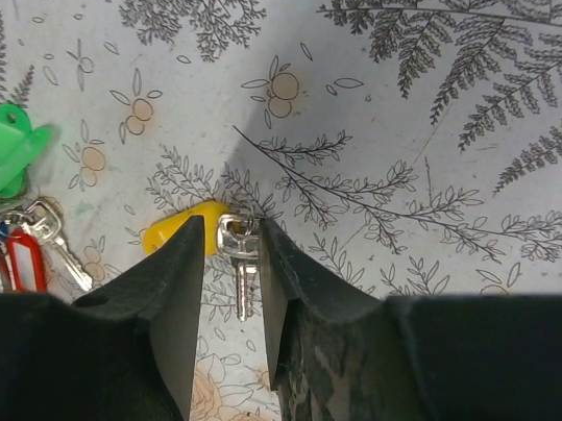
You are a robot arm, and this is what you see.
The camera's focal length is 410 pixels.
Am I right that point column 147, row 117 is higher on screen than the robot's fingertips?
yes
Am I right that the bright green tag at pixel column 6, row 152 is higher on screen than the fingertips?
yes
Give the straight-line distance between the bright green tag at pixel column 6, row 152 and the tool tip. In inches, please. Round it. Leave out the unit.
5
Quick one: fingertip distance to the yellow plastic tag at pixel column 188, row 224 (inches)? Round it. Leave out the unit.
1
